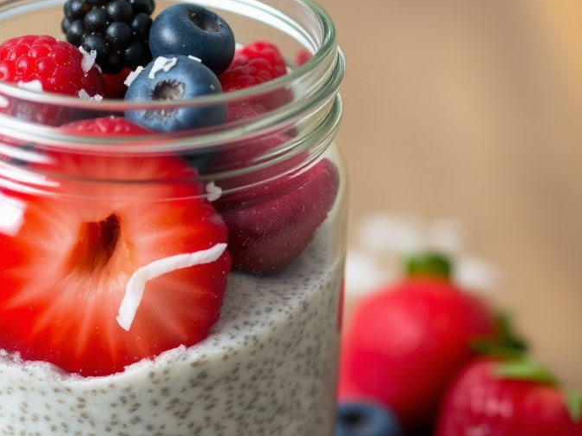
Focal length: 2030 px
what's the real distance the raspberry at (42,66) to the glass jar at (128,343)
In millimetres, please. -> 51 mm
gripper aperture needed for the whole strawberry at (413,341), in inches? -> 1.3 in
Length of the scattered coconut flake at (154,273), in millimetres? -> 21 mm
